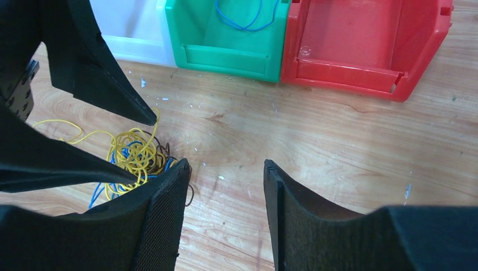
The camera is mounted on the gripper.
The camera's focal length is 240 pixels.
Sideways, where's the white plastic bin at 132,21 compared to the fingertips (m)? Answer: From here, 0.14 m left.
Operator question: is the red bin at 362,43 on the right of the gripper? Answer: Yes.
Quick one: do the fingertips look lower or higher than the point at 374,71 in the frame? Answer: In the frame, the fingertips appear lower than the point at 374,71.
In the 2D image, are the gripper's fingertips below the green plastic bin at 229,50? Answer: Yes.
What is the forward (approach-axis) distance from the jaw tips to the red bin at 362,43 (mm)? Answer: Around 167 mm to go.
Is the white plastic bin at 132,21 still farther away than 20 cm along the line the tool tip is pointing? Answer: Yes.
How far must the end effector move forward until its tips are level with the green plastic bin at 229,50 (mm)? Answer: It's 149 mm.
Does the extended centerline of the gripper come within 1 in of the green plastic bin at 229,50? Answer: Yes.
